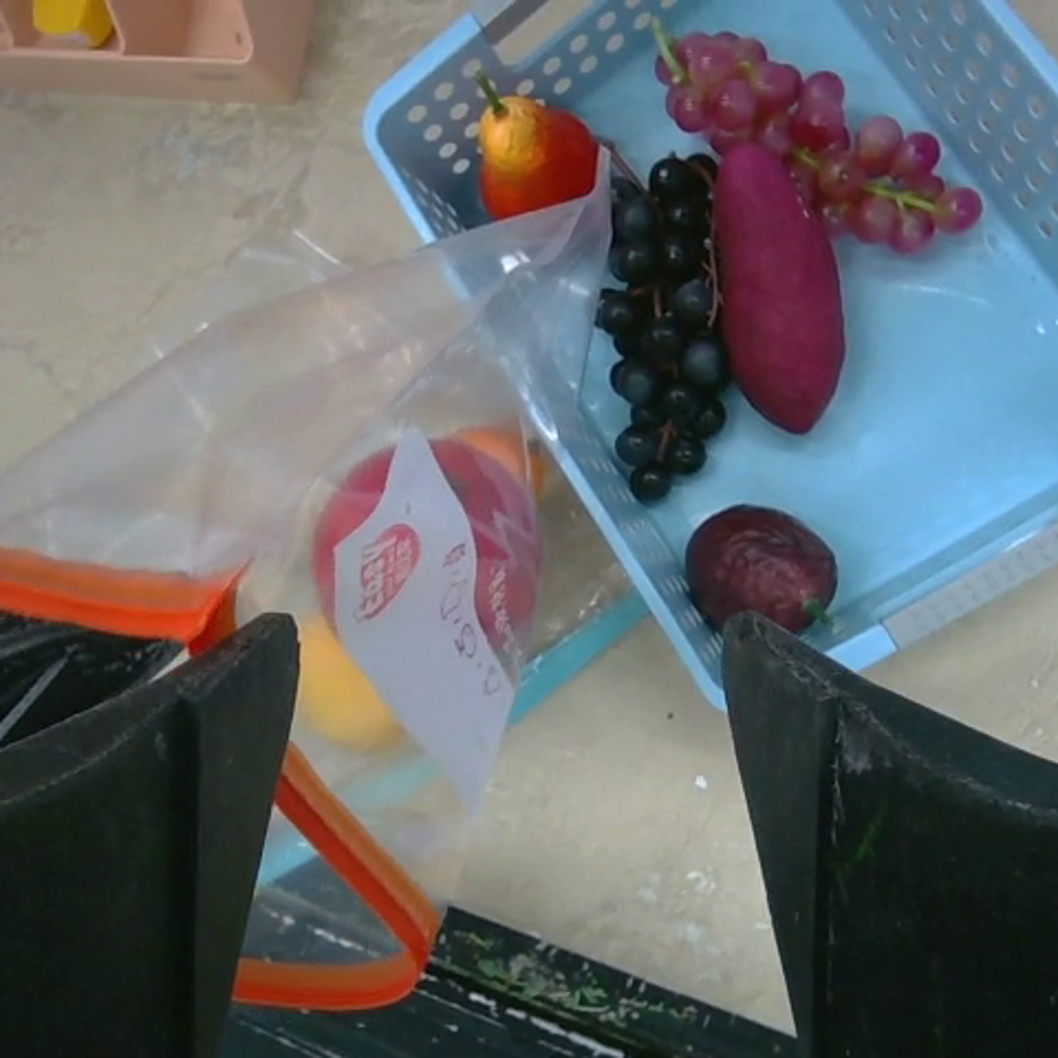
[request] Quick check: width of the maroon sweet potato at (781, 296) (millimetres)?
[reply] 46
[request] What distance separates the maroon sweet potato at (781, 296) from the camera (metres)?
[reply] 0.336
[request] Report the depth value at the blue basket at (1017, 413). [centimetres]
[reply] 35.4
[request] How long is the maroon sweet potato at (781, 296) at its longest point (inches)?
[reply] 4.3
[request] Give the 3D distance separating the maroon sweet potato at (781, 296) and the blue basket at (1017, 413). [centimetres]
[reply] 11.3
